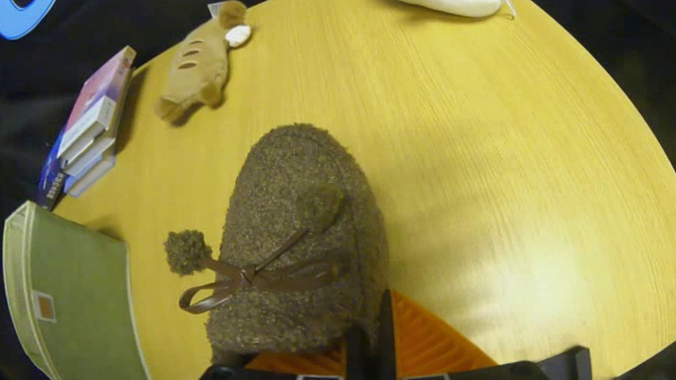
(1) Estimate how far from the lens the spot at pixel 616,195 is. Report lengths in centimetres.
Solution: approx. 19.2 cm
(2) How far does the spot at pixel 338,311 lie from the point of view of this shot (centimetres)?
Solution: approx. 10.7 cm
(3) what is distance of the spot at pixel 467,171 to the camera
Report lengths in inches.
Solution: approx. 10.0 in
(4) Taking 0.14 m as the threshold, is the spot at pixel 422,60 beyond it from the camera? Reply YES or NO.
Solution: YES
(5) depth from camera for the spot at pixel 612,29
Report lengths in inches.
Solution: approx. 16.2 in
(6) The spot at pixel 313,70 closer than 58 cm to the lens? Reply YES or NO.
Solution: YES
